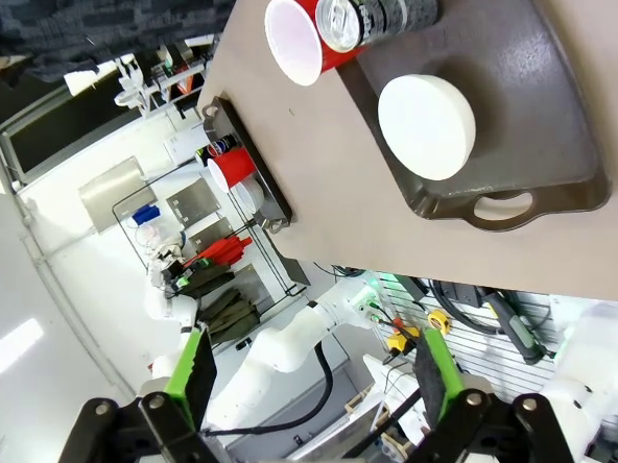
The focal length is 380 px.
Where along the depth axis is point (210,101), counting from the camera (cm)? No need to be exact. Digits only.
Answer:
104
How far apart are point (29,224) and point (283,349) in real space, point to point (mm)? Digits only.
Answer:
3518
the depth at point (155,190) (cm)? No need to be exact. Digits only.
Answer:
361
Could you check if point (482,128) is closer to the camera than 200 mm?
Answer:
no
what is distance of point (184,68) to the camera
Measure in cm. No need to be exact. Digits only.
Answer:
254
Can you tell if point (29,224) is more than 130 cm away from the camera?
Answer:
yes
